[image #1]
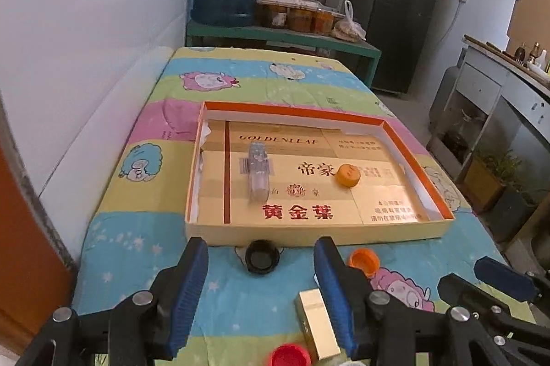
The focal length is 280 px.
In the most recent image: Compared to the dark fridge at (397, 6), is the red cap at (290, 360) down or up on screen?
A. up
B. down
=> B. down
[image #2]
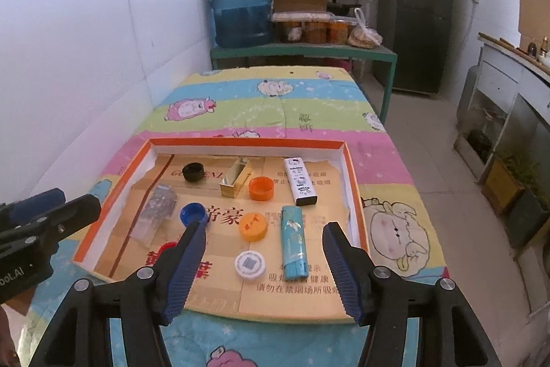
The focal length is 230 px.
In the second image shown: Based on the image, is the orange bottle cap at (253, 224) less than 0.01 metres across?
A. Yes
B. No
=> B. No
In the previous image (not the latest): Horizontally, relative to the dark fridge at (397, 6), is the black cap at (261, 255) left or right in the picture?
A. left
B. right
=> A. left
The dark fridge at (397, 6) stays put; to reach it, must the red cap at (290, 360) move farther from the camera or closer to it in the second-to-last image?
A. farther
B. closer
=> A. farther
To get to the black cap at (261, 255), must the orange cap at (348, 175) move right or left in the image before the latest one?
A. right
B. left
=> B. left
